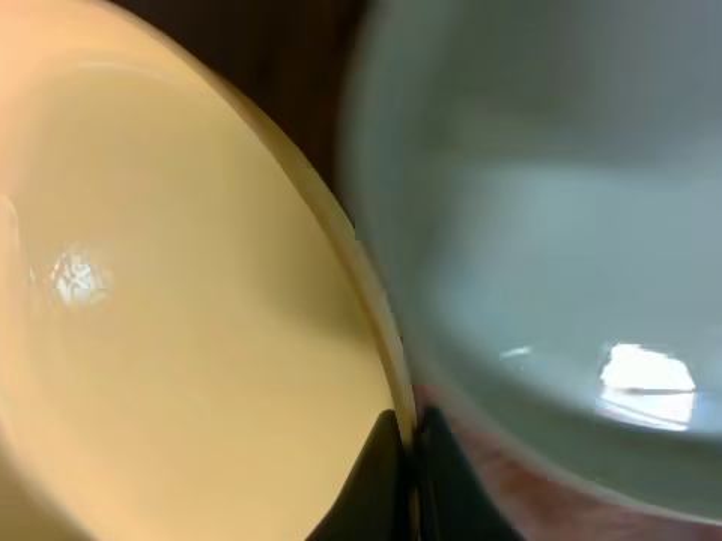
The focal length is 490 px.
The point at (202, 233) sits 12 cm from the camera.
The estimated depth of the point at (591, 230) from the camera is 14 cm.
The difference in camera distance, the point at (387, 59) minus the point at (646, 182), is 3 cm.
